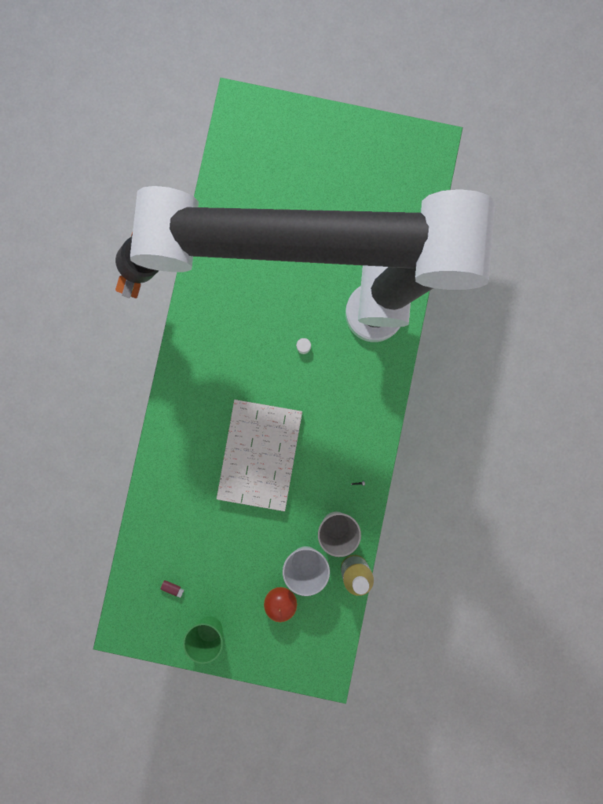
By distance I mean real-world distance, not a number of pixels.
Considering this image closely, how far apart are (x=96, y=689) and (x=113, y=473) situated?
2.237 feet

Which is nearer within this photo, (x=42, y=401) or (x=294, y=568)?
(x=294, y=568)

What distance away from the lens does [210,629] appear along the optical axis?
123.4cm

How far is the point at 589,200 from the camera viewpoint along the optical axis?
1.95 m

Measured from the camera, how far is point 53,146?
195.4 cm

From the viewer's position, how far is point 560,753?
6.122 feet

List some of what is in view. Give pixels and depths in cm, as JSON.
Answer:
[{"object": "bottle", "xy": [356, 575], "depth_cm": 112.8}, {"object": "book", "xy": [259, 455], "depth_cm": 122.7}]

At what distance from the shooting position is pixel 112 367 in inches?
75.64

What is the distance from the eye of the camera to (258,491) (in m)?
1.22

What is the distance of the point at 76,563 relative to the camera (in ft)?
6.21

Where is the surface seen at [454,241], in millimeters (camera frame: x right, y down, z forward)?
(186, -196, 723)

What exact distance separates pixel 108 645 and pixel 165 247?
2.780ft

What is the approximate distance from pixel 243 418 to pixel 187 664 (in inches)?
20.75

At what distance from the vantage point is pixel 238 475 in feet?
4.02

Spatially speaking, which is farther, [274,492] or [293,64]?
[293,64]

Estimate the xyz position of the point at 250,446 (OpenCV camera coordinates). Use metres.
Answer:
(-0.107, 0.092, 1.228)

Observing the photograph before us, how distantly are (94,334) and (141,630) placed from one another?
3.405 feet

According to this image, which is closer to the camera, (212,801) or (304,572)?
(304,572)
